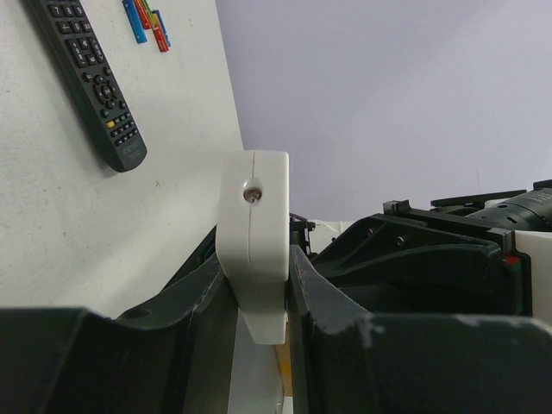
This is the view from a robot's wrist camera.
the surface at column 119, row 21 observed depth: 344 mm
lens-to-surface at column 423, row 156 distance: 777 mm
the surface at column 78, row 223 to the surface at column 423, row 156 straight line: 730 mm
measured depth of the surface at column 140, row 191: 347 mm
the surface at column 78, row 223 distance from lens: 259 mm
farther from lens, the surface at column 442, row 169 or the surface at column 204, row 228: The surface at column 442, row 169
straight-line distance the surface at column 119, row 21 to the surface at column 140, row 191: 175 mm
